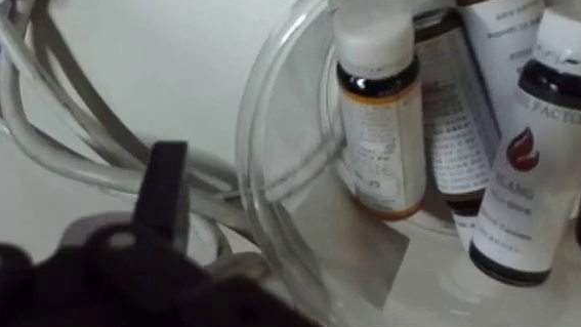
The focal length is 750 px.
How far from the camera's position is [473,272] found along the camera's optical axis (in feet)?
0.89

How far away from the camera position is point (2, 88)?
0.30 metres

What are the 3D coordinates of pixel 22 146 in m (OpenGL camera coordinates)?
(-0.108, 0.007, -0.296)

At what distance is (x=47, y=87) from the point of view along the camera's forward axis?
301 mm

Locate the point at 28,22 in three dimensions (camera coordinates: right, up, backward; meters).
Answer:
(-0.110, 0.059, -0.307)

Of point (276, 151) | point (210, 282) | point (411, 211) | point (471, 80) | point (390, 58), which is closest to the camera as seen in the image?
point (210, 282)

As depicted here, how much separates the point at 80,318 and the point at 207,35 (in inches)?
7.49

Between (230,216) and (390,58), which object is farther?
(230,216)

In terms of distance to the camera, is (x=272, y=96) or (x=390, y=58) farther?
(x=272, y=96)

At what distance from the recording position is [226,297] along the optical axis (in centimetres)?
9.6

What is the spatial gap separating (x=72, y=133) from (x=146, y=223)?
0.688 feet

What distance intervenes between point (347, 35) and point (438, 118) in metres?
0.05

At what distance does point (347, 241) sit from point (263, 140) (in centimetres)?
4.8

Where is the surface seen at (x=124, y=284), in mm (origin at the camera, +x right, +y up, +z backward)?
(-23, -17, -106)

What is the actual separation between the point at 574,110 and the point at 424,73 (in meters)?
0.05

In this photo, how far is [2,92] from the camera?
0.30 m

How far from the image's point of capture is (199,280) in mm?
110

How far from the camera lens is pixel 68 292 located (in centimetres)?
11.2

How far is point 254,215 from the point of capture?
28.6cm

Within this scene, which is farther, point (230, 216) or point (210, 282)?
point (230, 216)

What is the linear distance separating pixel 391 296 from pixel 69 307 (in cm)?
18.0

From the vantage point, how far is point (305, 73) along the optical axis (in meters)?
0.27

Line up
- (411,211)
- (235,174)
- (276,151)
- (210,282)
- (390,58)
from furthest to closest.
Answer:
1. (235,174)
2. (276,151)
3. (411,211)
4. (390,58)
5. (210,282)
